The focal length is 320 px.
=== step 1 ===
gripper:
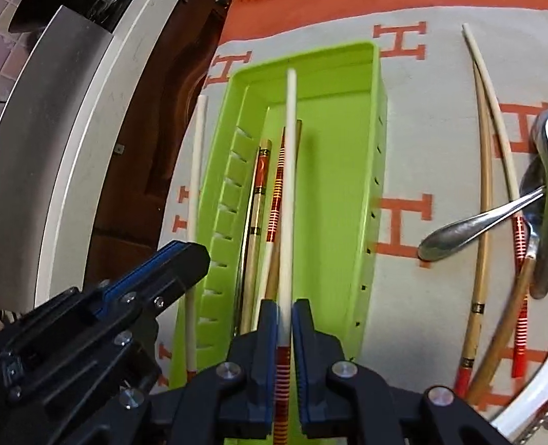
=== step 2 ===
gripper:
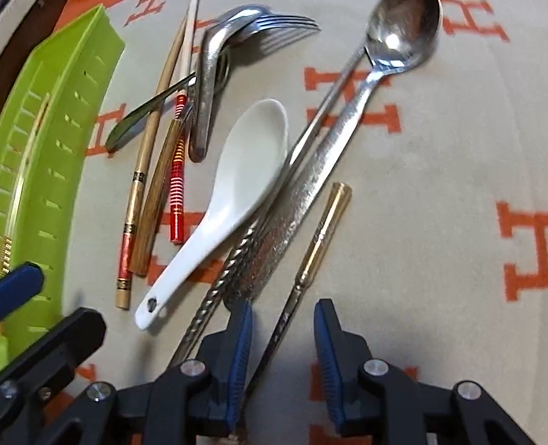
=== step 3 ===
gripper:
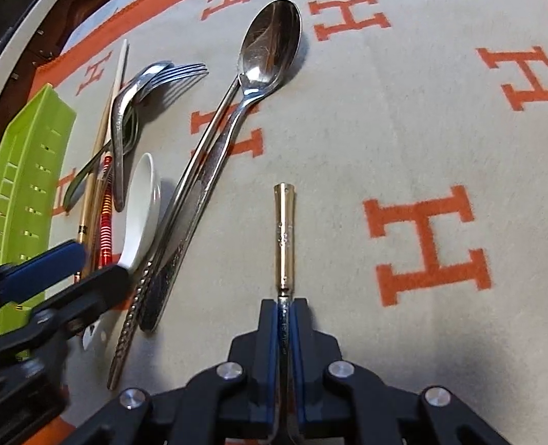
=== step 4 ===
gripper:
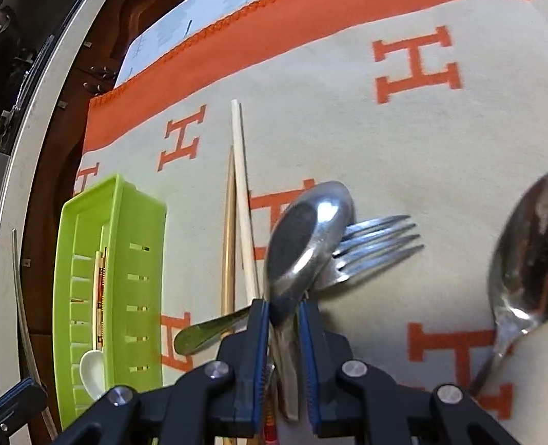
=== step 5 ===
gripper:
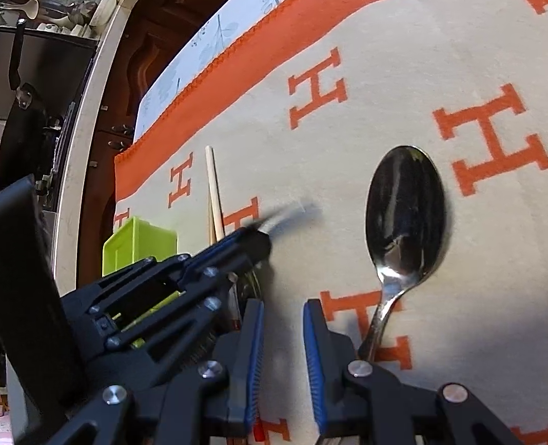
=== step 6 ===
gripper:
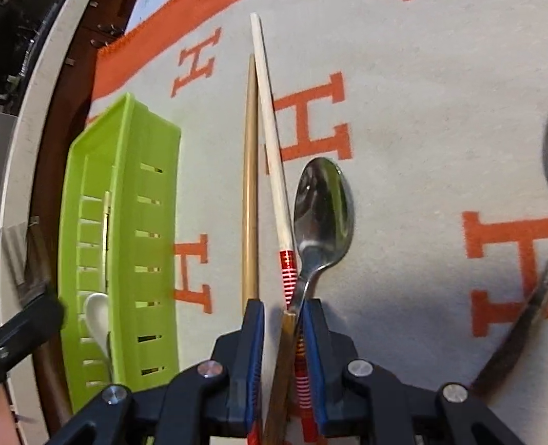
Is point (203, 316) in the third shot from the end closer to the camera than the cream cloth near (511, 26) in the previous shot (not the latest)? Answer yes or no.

no

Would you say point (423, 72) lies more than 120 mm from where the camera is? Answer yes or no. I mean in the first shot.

yes

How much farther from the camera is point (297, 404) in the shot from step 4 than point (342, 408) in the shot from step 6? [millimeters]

65

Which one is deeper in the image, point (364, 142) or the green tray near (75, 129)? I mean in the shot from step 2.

green tray near (75, 129)

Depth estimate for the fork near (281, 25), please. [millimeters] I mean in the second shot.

164

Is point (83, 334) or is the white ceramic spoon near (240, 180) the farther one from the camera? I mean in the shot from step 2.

white ceramic spoon near (240, 180)

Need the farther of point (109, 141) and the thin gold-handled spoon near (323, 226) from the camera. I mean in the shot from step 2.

point (109, 141)

